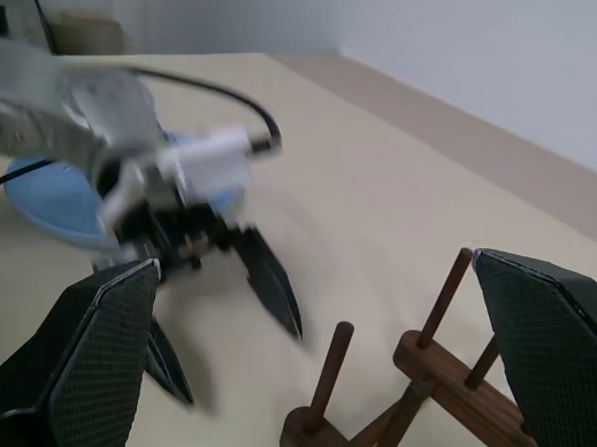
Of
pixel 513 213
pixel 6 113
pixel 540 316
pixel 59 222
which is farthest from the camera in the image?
pixel 513 213

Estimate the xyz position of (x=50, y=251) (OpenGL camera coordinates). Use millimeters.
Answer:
(-182, -20, -323)

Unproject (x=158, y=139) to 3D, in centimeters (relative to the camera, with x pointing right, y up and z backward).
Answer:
(-8.0, 4.8, -25.5)

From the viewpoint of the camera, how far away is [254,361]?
27.7cm

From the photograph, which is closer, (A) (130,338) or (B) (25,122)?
(A) (130,338)

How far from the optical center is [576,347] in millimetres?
70

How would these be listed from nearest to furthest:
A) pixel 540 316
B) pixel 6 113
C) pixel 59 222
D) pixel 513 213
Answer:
pixel 540 316 < pixel 6 113 < pixel 59 222 < pixel 513 213

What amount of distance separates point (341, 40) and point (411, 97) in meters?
0.23

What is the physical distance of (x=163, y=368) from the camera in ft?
0.76

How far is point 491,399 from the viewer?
10.62 inches

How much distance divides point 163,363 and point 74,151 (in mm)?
128

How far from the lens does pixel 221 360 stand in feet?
0.90

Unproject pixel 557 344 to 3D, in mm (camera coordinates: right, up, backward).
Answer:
(42, -20, -74)

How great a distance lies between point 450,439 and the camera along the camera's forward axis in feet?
0.85

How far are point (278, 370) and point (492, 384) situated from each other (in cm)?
14.2

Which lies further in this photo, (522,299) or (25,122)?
(25,122)

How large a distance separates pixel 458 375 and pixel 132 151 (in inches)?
9.25

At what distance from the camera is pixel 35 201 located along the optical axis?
0.35 meters

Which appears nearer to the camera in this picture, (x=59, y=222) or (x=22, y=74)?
(x=22, y=74)

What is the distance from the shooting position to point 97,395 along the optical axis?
0.219 ft

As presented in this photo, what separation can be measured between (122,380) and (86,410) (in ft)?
0.04

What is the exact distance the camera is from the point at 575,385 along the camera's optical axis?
7.0 centimetres

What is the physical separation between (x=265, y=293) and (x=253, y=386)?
0.197 feet
